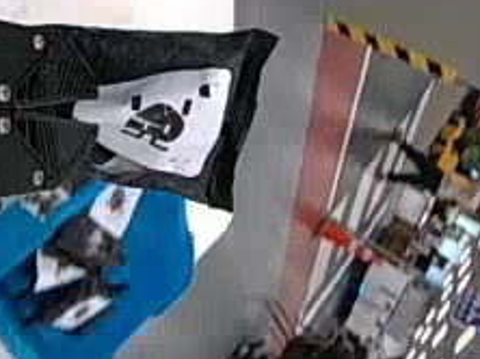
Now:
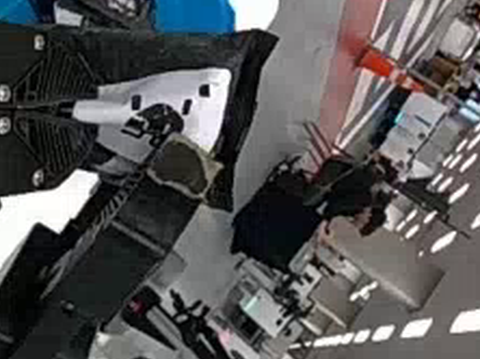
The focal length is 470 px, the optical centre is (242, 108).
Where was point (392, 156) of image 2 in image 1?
[359, 332]
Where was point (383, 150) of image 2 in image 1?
[350, 325]
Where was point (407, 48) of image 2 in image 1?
[364, 217]
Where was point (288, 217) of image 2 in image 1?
out of view
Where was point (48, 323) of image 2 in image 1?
out of view
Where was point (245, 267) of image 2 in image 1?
out of view
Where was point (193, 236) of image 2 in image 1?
out of view
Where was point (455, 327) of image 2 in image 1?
out of view
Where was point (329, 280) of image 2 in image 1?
out of view
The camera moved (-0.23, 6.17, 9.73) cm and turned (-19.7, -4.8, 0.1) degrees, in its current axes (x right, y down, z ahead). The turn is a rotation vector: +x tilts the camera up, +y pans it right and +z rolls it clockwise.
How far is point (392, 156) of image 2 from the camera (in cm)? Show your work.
Match in image 1: (359, 332)
Lens distortion: small
Corrected for the turn = (359, 332) rotated by (19.7, 4.8, -0.1) degrees = (389, 158)
Shift in x = 389 − 392 = -3 px, too small to triangulate
Depth by eye ≈ 830.3 cm
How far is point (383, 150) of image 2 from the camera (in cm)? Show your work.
Match in image 1: (350, 325)
Lens distortion: small
Corrected for the turn = (350, 325) rotated by (19.7, 4.8, -0.1) degrees = (381, 152)
Shift in x = 381 − 383 = -2 px, too small to triangulate
Depth by eye ≈ 833.6 cm
